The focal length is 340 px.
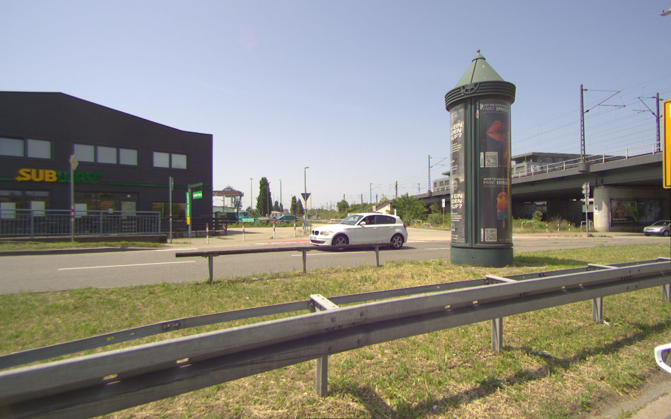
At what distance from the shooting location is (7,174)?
19179 mm

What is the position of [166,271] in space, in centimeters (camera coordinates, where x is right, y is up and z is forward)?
(-399, -132, 800)

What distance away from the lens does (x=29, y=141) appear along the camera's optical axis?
1986 centimetres

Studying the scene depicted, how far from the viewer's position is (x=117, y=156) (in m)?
22.7

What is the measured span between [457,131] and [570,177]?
41232 mm

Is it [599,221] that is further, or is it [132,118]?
[599,221]

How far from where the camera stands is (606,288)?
13.1ft

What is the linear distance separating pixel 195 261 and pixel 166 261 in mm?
832

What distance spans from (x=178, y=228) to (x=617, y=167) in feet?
137

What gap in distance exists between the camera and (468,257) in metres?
8.48

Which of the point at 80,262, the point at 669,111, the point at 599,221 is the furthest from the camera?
the point at 599,221

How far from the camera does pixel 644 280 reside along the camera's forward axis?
4.36 meters

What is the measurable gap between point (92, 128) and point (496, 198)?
23.9 meters

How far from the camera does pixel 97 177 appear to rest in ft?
71.6

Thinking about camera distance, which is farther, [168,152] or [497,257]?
[168,152]

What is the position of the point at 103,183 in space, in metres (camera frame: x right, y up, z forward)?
(-14.98, 1.74, 22.00)

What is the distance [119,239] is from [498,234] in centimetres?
1466

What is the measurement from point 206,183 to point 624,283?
25984mm

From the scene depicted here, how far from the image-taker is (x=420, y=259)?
936cm

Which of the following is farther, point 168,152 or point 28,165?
point 168,152

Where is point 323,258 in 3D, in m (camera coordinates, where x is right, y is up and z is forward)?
(-0.43, -1.32, 10.22)

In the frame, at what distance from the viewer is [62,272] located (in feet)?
24.5

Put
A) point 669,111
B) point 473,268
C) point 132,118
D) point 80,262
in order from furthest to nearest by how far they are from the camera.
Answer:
point 132,118 → point 669,111 → point 80,262 → point 473,268
